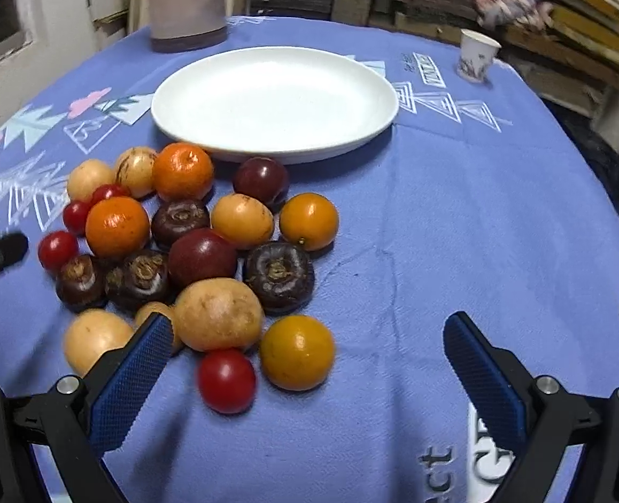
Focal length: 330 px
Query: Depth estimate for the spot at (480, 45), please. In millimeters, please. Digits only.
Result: 411
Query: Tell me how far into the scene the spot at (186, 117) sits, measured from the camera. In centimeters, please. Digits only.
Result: 30.8
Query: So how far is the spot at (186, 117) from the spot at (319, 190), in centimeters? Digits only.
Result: 17.3
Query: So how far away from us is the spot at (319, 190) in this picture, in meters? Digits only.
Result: 0.259
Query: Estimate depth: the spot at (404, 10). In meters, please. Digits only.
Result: 1.098
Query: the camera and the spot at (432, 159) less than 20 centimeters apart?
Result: no
